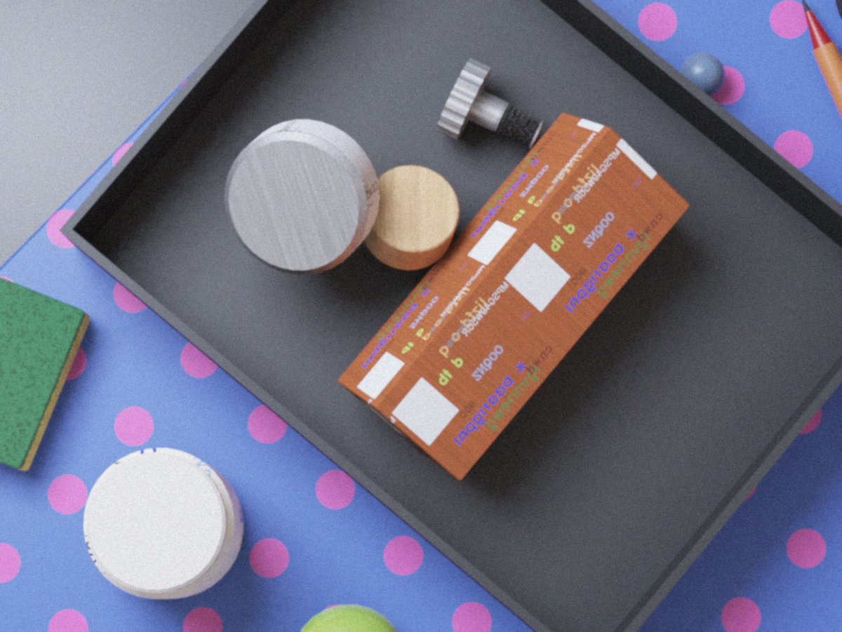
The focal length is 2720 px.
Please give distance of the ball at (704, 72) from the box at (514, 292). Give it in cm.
Roughly 19 cm.
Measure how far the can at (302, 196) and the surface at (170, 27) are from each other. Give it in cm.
About 87 cm, straight-line.
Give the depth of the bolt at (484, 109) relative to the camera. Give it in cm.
It's roughly 161 cm from the lens.
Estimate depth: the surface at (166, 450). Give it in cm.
I'd say 154 cm.
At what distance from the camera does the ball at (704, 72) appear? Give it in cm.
Estimated at 162 cm.
